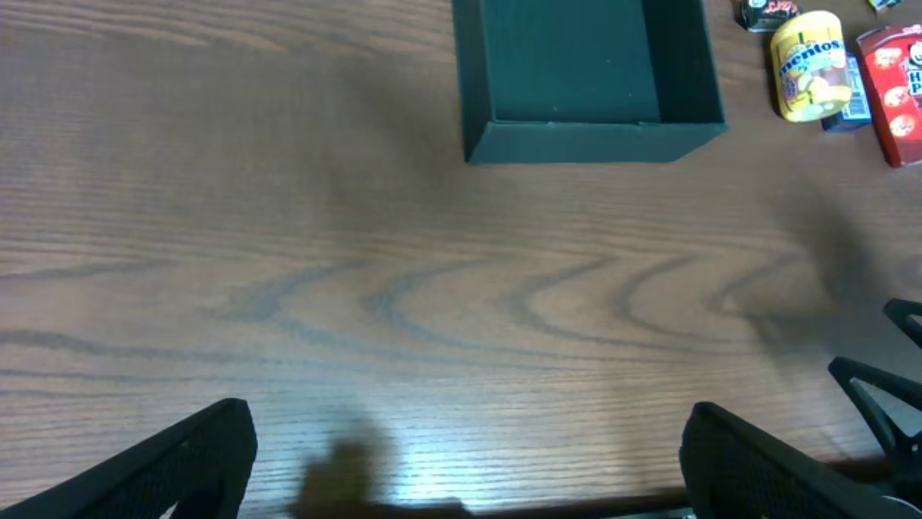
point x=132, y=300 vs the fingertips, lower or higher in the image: Higher.
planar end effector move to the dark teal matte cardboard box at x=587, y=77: Right 11.7 cm / up 3.4 cm.
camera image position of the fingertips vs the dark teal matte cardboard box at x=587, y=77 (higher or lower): Lower.
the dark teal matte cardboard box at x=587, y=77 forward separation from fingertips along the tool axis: 40.5 cm.
